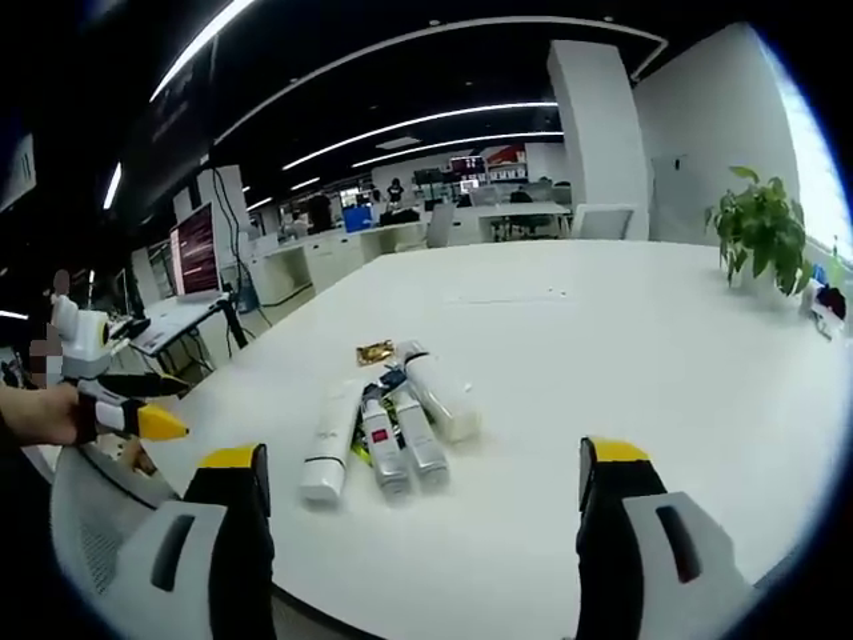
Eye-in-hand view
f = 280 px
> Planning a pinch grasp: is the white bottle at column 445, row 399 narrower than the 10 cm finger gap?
Yes
